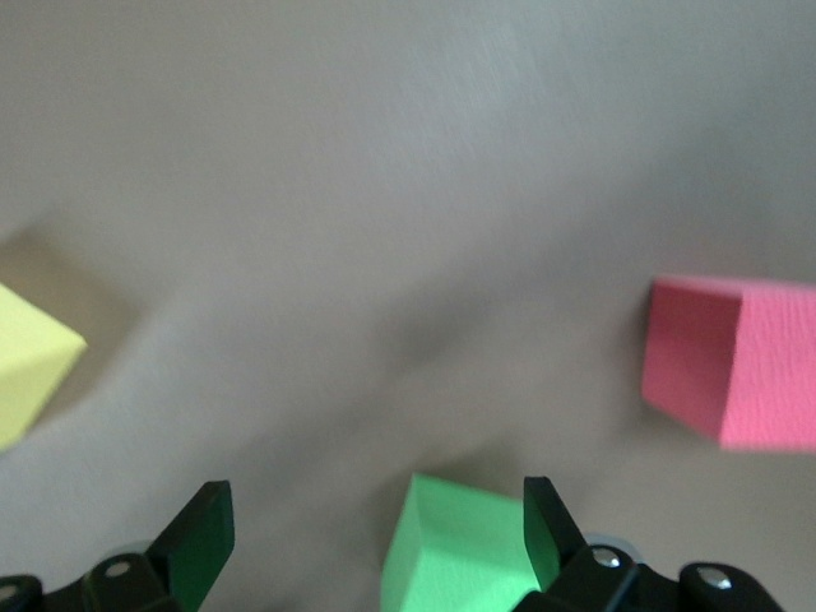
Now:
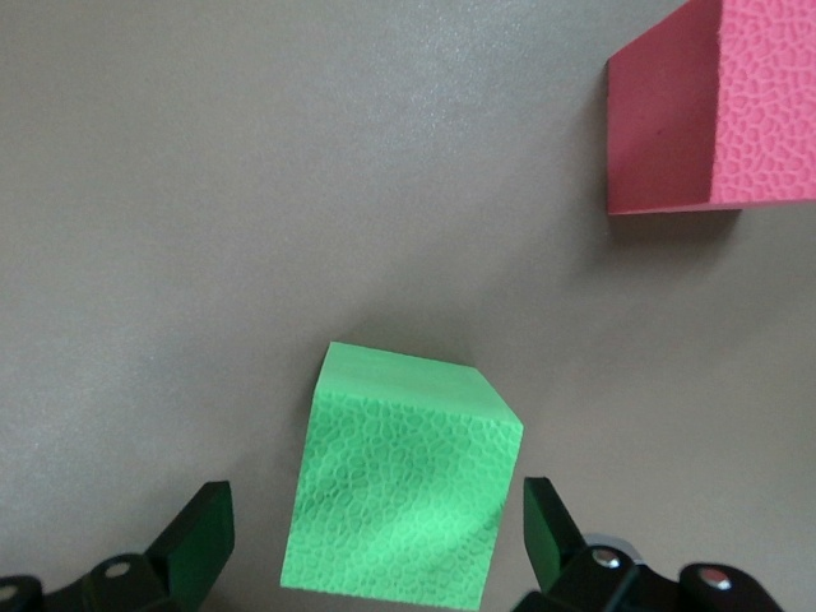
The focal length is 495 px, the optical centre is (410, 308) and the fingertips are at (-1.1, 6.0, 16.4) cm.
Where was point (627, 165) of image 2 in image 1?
[660, 370]
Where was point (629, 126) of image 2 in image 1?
[664, 343]
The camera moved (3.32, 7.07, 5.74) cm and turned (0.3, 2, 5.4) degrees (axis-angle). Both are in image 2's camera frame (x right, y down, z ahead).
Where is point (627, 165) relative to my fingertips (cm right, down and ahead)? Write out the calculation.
In image 1: (660, 370)
Lens distortion: small
Without the rotation = (660, 370) rotated by (-0.3, -2, -5.4) degrees = (644, 349)
Parallax in y = 349 − 165 = 184 px
Pixels from centre = 349 − 308 = 41 px
Depth = (focal length × move down − pixels from centre × move ahead) / parallax = (495 × 7.07 − 41 × 5.74) / 184 = (3499.65 − 235.34) / 184 = 3264.31 / 184 = 17.7 cm
Right of the camera = (x − centre x) × depth / focal length = (627 − 410) × 17.7 / 495 = 7.8 cm
Down from the camera = (y − centre y) × depth / focal length = (165 − 308) × 17.7 / 495 = -5.1 cm
Offset = (right, down, depth) − fingertips = (7.8, -5.1, 17.7) − (-1.1, 6.0, 16.4) = (8.9, -11.1, 1.3) cm
Is that point where the fingertips would close? no
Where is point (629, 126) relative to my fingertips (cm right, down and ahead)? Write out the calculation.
In image 1: (664, 343)
Lens distortion: small
Without the rotation = (664, 343) rotated by (-0.3, -2, -5.4) degrees = (645, 322)
Parallax in y = 322 − 126 = 196 px
Pixels from centre = 322 − 308 = 14 px
Depth = (focal length × move down − pixels from centre × move ahead) / parallax = (495 × 7.07 − 14 × 5.74) / 196 = (3499.65 − 80.36) / 196 = 3419.29 / 196 = 17.4 cm
Right of the camera = (x − centre x) × depth / focal length = (629 − 410) × 17.4 / 495 = 7.7 cm
Down from the camera = (y − centre y) × depth / focal length = (126 − 308) × 17.4 / 495 = -6.4 cm
Offset = (right, down, depth) − fingertips = (7.7, -6.4, 17.4) − (-1.1, 6.0, 16.4) = (8.8, -12.4, 1.0) cm
Is that point where the fingertips would close? no
